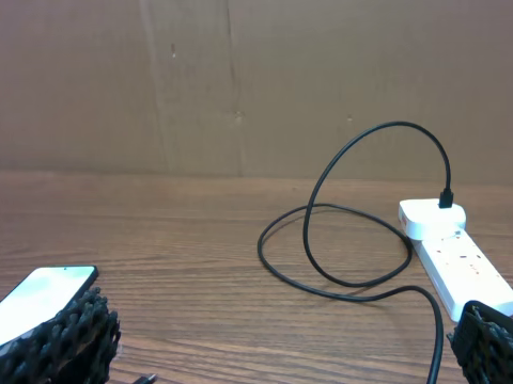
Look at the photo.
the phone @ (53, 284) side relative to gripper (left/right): left
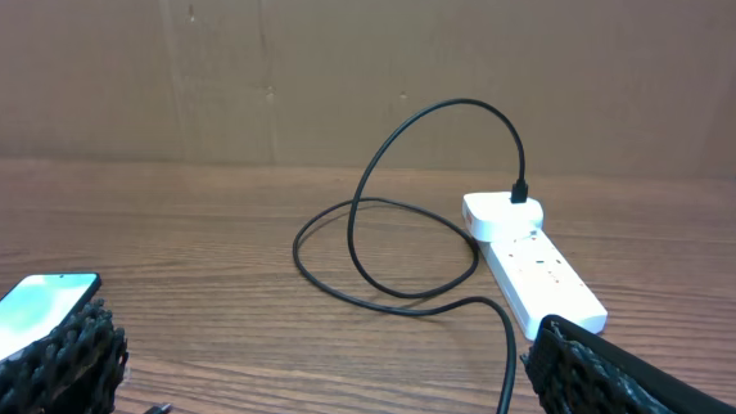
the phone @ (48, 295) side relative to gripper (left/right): left
